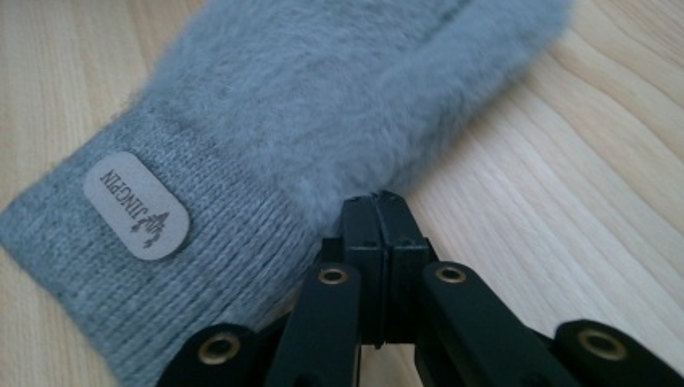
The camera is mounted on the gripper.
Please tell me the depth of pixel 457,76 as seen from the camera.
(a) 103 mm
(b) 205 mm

a

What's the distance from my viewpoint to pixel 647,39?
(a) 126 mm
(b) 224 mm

a

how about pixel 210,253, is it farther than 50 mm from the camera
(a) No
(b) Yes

b

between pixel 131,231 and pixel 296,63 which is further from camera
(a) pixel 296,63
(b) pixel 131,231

a

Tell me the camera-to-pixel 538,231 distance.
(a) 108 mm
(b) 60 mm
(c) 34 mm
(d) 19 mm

a

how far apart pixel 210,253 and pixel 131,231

23 mm

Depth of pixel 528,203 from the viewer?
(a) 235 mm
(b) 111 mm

b

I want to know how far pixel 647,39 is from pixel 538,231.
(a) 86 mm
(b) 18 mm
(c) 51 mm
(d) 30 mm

a

